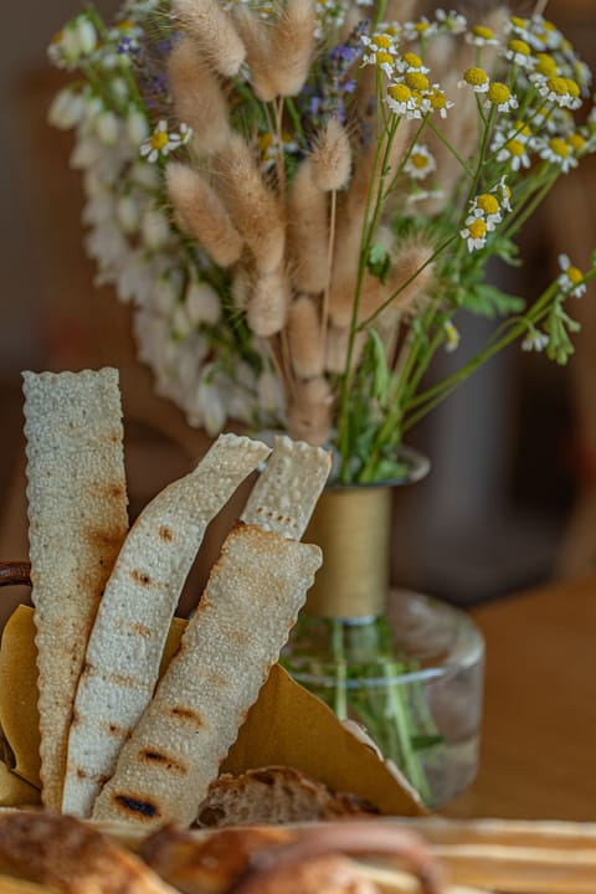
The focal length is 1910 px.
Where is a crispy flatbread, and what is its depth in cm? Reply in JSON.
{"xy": [68, 533], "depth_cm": 64.8}
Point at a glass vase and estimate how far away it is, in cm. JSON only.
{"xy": [389, 646], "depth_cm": 83.2}
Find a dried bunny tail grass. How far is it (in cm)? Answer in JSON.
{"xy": [252, 205], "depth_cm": 72.0}
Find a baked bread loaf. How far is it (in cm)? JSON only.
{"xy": [275, 800], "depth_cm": 61.8}
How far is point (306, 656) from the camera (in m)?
0.82
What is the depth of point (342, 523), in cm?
83.1
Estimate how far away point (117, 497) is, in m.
0.65
